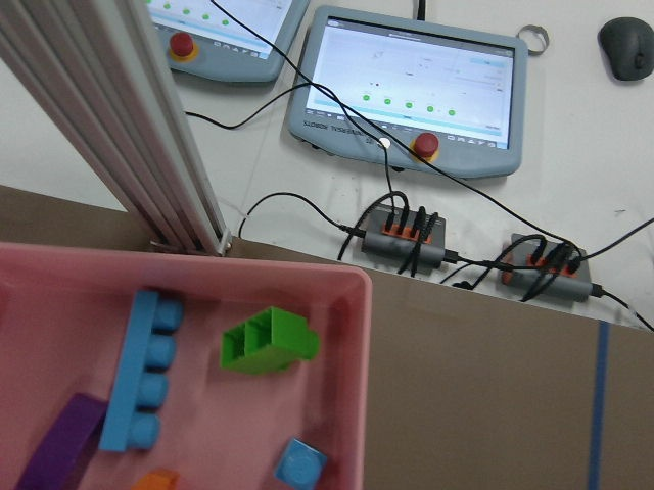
Please tell me the depth of the surface at (113, 271) as seen from the camera. Measure in m.
Answer: 0.378 meters
Please tell me the depth of the surface at (492, 446) as seen from the camera. Measure in m.
Answer: 0.411 meters
Please tell me the depth of the surface at (173, 213) as seen from the camera. Measure in m.
Answer: 0.351 meters
Please tell me the depth of the surface at (416, 467) as seen from the camera. Measure in m.
Answer: 0.402 meters
Please tell me the depth of the surface at (289, 369) as seen from the camera. Measure in m.
Answer: 0.421 meters
Please tell me the depth of the surface at (436, 400) as seen from the camera. Measure in m.
Answer: 0.421 meters
